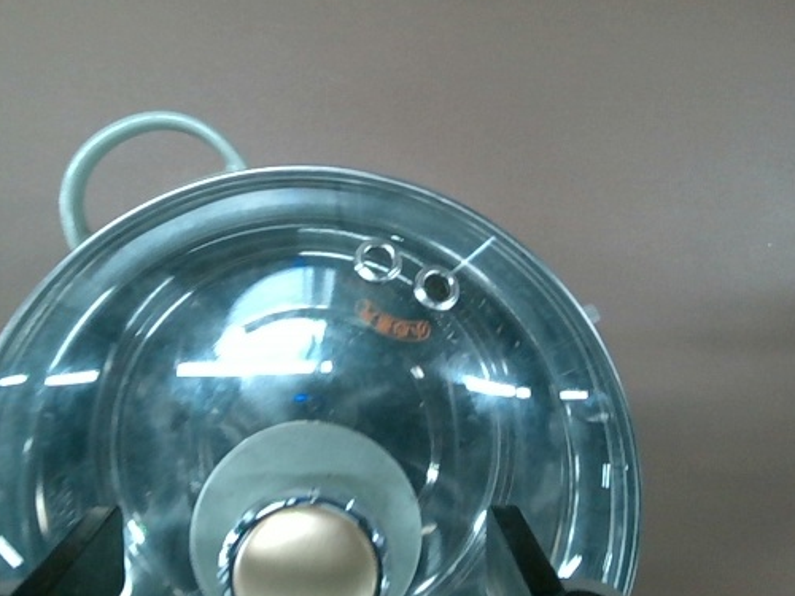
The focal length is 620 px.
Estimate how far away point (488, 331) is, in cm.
23.9
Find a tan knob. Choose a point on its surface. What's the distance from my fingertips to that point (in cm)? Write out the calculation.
Where the fingertips would meet: pixel (306, 519), depth ≈ 16.4 cm
Tan knob: pixel (304, 579), depth ≈ 16.1 cm
Ahead = object depth - fingertip depth = 16.1 - 16.4 = -0.3 cm
Right of the fingertips ≈ 0.0 cm
Down from the fingertips ≈ 1.4 cm
Total distance = sqrt(ahead^2 + right^2 + down^2) = sqrt((-0.3)^2 + 0.0^2 + 1.4^2) = 1.4 cm
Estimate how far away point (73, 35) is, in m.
0.344
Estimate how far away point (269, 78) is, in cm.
35.1
